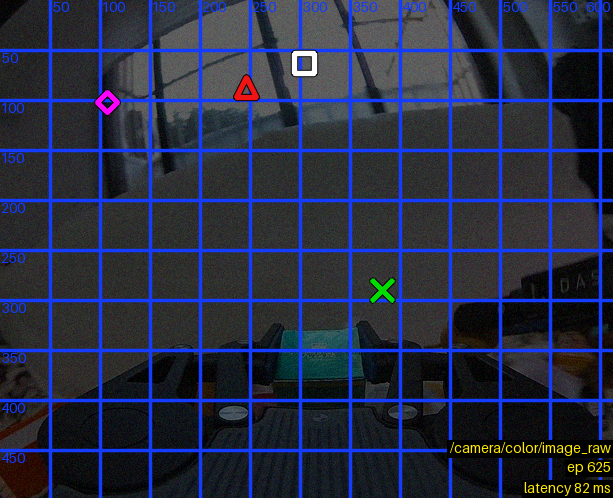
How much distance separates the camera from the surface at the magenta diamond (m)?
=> 1.034 meters
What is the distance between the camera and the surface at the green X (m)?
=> 0.444 meters
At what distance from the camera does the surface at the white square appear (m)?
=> 0.981 meters
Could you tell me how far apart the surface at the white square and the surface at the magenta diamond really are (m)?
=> 0.983 meters
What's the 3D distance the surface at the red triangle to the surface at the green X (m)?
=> 1.149 meters
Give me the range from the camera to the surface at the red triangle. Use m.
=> 1.154 meters
